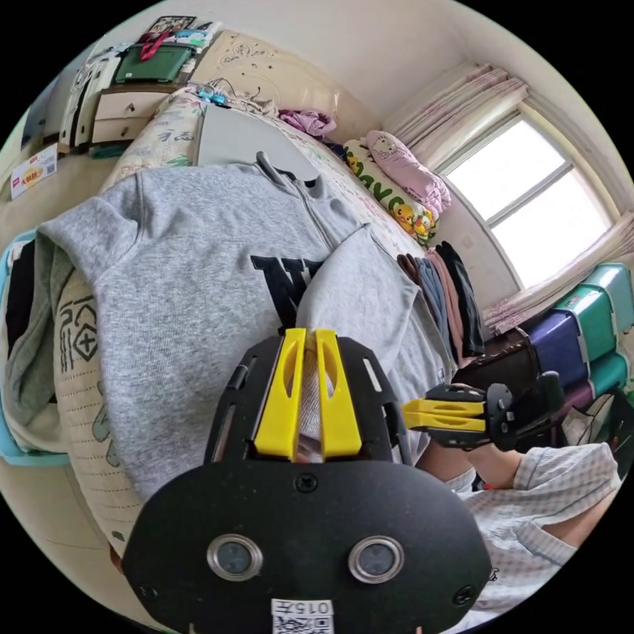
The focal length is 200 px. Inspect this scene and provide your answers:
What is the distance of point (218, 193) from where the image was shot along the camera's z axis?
0.27m

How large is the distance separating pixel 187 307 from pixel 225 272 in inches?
2.52

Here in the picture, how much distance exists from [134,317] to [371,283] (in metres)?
0.39

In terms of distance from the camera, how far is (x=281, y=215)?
0.34 metres

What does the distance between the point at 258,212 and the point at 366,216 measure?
576 mm

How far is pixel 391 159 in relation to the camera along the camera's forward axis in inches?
45.99

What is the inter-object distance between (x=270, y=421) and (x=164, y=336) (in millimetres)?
148

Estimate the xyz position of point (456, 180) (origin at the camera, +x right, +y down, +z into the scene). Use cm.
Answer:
(148.3, -146.0, 152.1)

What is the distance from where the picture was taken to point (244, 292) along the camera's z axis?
0.22 metres

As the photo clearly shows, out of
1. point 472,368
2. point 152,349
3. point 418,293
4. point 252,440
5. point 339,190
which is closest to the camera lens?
point 252,440

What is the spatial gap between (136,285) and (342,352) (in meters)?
0.21

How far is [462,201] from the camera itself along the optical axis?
54.18 inches

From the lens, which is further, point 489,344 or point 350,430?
point 489,344

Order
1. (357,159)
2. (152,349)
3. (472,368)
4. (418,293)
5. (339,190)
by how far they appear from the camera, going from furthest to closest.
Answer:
(357,159) → (472,368) → (339,190) → (418,293) → (152,349)

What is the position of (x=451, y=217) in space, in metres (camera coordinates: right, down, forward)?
(1.248, -0.932, 1.480)

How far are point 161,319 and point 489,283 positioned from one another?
2.04 metres

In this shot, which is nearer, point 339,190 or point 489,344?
point 339,190

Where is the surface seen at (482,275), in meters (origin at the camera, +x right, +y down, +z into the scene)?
(1.445, -0.373, 1.370)

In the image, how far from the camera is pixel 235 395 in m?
0.07

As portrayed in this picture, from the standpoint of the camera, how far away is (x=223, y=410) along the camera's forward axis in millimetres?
68

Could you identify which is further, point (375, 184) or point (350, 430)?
point (375, 184)

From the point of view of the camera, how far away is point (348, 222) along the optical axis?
0.52 metres

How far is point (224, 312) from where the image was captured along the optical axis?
0.630 feet
